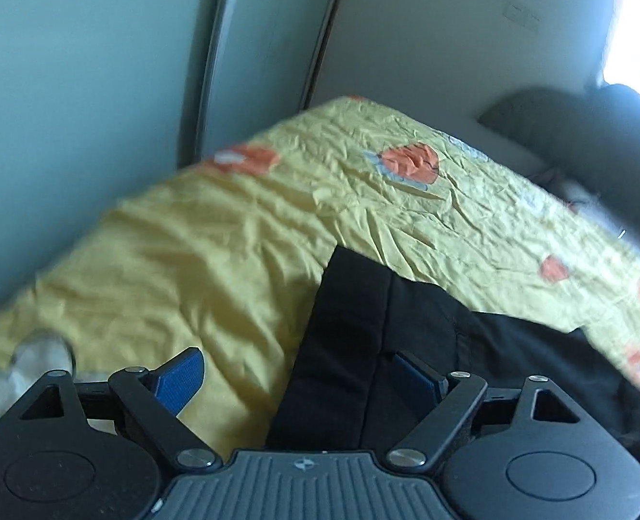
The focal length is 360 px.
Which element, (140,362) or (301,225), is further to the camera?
(301,225)

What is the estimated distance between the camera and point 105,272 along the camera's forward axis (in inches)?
7.76

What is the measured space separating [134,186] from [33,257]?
316 millimetres

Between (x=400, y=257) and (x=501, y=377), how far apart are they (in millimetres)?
138

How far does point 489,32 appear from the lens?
1.111 metres

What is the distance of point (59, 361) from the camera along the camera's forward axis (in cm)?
13.9

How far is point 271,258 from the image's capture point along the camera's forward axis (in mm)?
255

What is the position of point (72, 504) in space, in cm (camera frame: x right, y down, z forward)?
(-4.1, 4.1, 3.8)

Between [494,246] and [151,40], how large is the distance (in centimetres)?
73.7

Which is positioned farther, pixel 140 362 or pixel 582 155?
pixel 582 155

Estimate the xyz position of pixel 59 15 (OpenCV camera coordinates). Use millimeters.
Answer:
(-423, -412, 368)

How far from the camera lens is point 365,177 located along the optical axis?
16.28 inches

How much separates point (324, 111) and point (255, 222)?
382mm

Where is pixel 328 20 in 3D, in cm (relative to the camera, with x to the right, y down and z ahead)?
(4.9, -101.2, 127.4)

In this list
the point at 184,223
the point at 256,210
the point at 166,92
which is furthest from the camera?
the point at 166,92

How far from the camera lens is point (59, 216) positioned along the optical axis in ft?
1.887

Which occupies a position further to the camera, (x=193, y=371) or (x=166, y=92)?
(x=166, y=92)

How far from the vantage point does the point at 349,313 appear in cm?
21.5

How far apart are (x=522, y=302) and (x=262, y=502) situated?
370 mm

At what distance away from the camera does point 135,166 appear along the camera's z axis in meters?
0.747

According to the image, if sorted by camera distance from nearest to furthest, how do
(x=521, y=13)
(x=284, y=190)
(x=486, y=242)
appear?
(x=284, y=190)
(x=486, y=242)
(x=521, y=13)

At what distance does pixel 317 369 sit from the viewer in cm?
18.7
